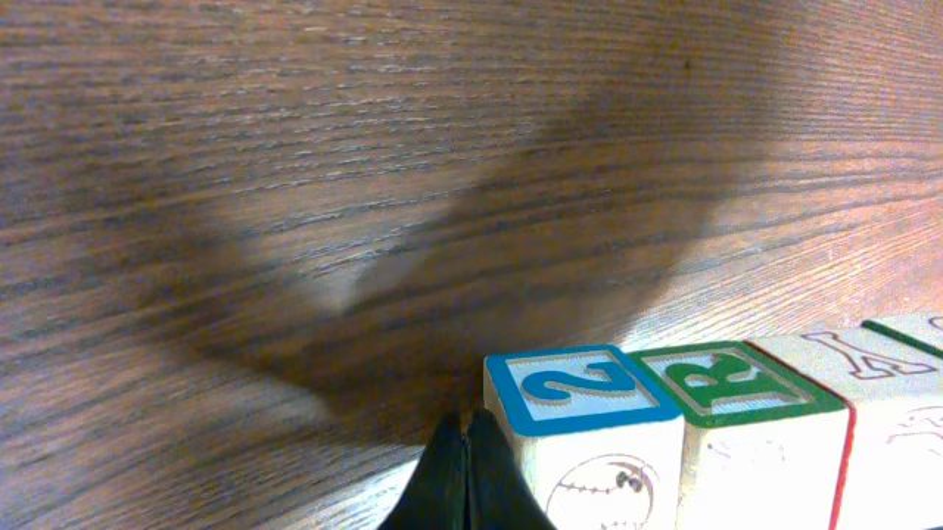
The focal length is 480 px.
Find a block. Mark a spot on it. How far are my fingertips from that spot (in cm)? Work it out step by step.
Where the fingertips would meet: at (468, 435), depth: about 9.5 cm
Block: at (591, 421), depth: about 7.7 cm
Forward = object depth - fingertip depth = 7.7 - 9.5 = -1.8 cm
Right of the fingertips: about 2.0 cm
Down from the fingertips: about -0.9 cm
Distance = sqrt(forward^2 + right^2 + down^2) = sqrt((-1.8)^2 + 2.0^2 + (-0.9)^2) = 2.8 cm
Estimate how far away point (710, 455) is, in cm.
7.8
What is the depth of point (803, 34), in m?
0.151
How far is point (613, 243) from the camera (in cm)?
11.9
